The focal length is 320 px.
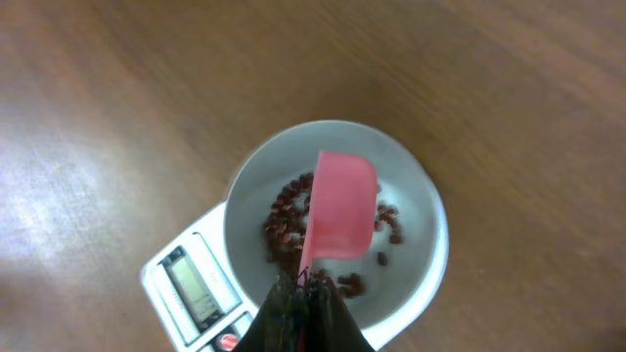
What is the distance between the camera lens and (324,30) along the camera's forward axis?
0.320 meters

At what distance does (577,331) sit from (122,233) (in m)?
0.362

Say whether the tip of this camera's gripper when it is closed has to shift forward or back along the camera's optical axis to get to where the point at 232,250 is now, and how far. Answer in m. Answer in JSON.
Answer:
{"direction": "forward", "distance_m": 0.088}

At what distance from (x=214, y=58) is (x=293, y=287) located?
12.05 inches

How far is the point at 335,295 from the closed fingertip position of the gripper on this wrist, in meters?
0.020

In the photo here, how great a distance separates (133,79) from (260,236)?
24.7 centimetres

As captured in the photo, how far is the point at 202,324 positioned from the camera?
23.4 centimetres

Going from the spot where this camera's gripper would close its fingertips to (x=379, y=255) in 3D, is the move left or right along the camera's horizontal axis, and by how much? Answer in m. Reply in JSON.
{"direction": "right", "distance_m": 0.045}

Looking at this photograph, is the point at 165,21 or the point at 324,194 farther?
the point at 165,21

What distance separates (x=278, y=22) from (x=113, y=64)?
0.189m

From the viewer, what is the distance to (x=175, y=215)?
0.283m

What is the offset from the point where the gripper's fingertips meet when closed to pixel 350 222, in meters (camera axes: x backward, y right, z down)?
(-0.016, 0.014, -0.018)

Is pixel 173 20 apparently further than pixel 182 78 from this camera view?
Yes

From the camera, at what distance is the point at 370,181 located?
0.117 metres

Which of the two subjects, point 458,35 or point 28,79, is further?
point 28,79

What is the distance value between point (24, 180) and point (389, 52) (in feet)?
1.266

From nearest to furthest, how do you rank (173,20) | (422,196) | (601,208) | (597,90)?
(422,196)
(601,208)
(597,90)
(173,20)

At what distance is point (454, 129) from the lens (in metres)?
0.269

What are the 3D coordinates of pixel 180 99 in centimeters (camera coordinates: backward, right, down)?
(-32.1, -13.1, -7.7)

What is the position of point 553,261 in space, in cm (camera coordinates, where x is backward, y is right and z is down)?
(-22.8, 17.6, 6.2)

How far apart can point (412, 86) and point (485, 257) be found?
0.511 feet

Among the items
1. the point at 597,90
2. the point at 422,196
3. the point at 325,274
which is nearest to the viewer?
the point at 422,196

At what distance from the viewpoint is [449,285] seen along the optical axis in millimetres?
233

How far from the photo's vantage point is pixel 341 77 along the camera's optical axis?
0.986 feet

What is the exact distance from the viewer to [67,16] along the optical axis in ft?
1.258

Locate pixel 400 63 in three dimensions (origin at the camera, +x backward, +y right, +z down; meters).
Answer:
(-0.296, 0.084, -0.105)

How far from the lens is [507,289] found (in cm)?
22.7
